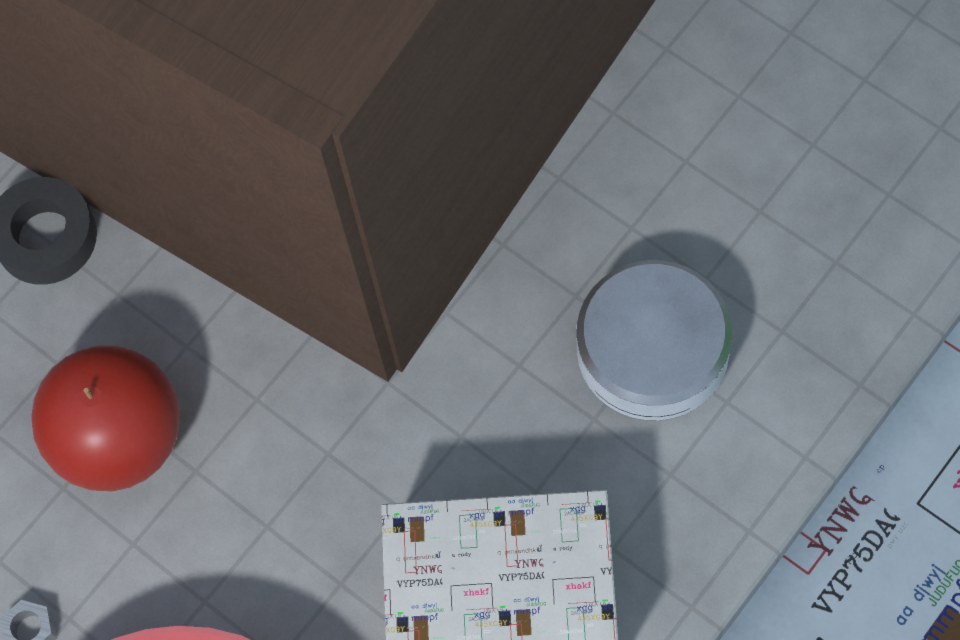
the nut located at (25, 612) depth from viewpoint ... 1.104 m
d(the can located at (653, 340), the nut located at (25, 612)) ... 0.370 m
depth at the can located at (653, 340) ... 1.113 m
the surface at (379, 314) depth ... 1.068 m
